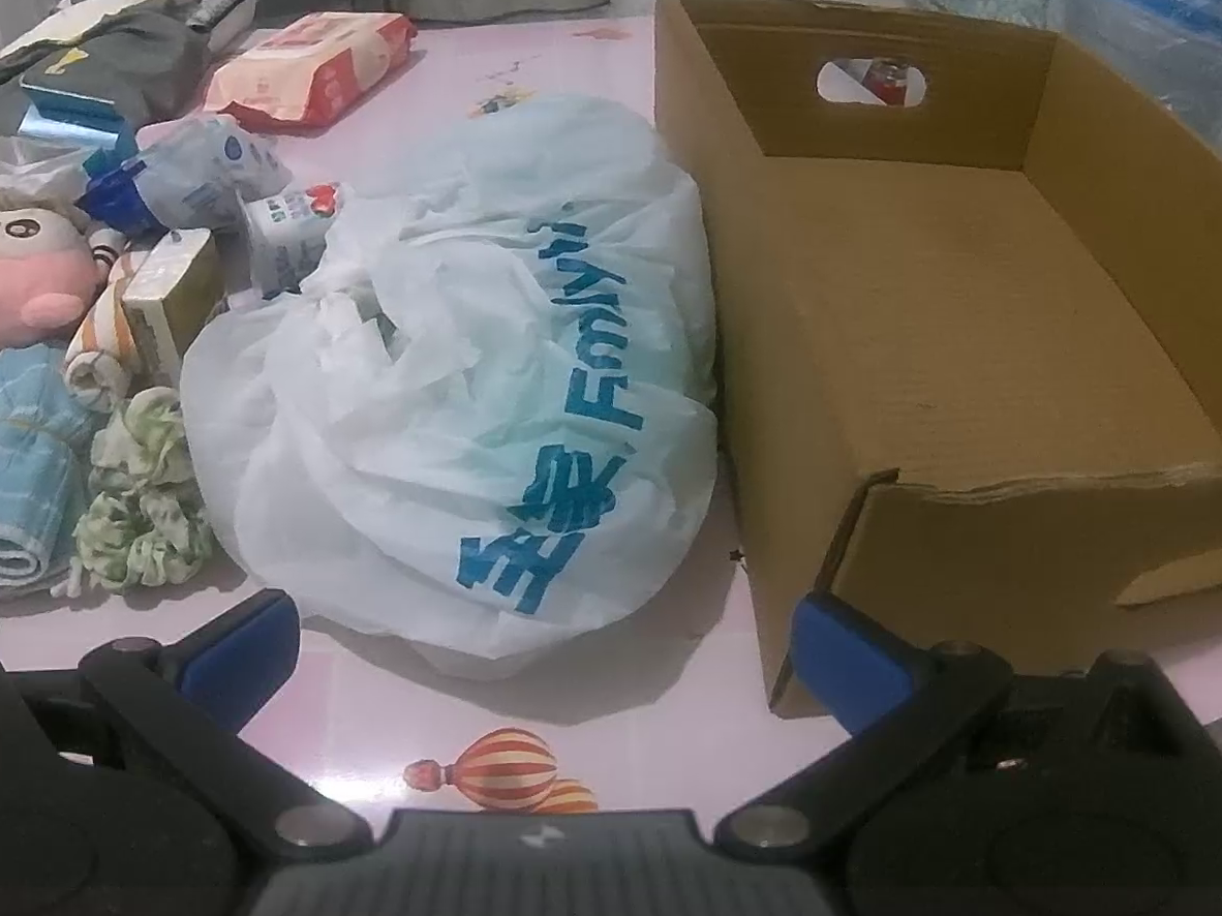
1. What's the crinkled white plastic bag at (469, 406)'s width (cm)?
18.1 centimeters
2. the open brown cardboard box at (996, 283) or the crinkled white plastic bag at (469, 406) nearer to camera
the crinkled white plastic bag
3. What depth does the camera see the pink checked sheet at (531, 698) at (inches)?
9.1 inches
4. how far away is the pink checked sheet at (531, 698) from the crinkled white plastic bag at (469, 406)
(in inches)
3.8 inches
